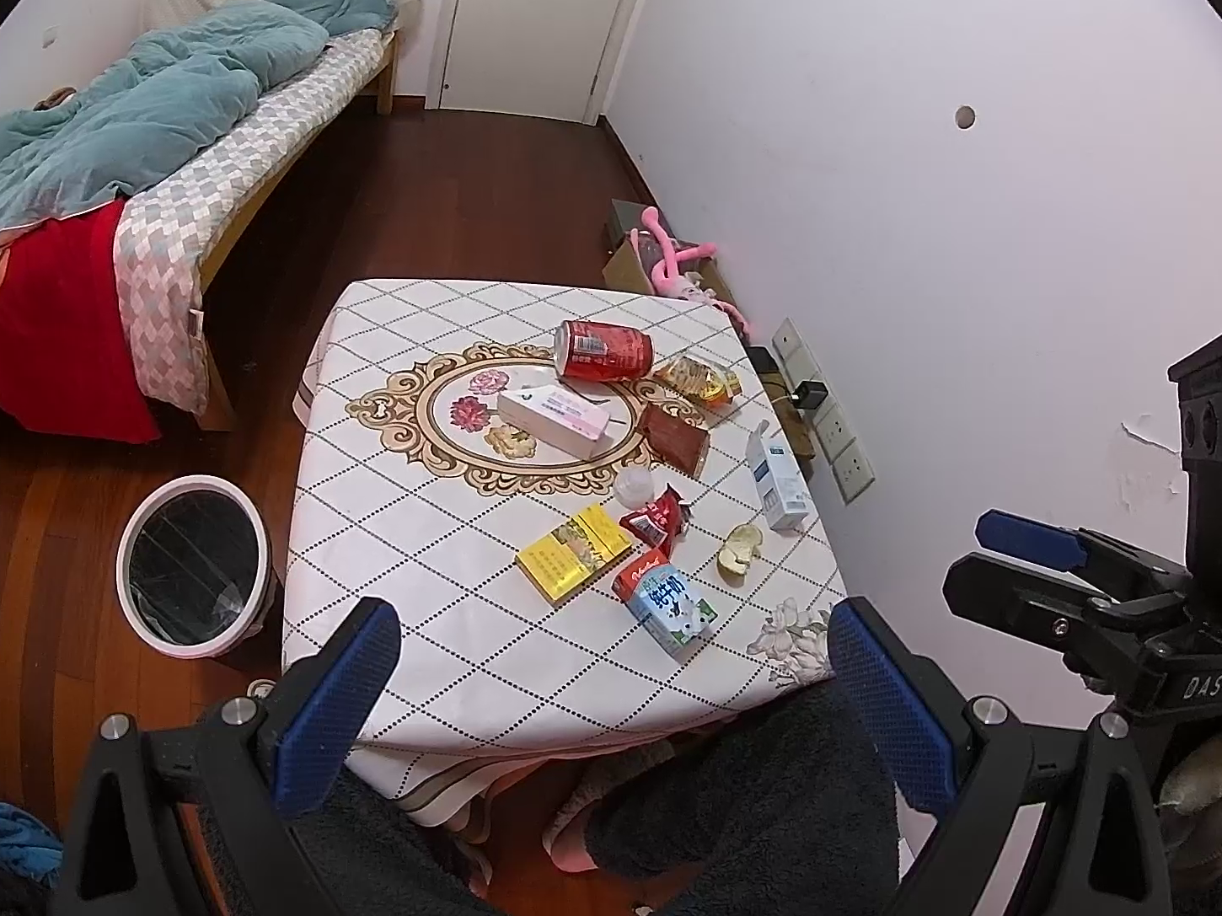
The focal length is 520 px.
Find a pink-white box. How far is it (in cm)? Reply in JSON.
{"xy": [554, 414], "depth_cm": 52.2}
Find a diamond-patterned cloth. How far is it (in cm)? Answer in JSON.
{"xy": [406, 553], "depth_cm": 42.7}
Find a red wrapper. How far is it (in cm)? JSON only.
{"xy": [655, 523], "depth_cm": 48.7}
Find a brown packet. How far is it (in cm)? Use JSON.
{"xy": [676, 439], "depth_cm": 57.3}
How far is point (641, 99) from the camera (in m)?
1.894
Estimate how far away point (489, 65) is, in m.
2.013
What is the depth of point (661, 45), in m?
1.673
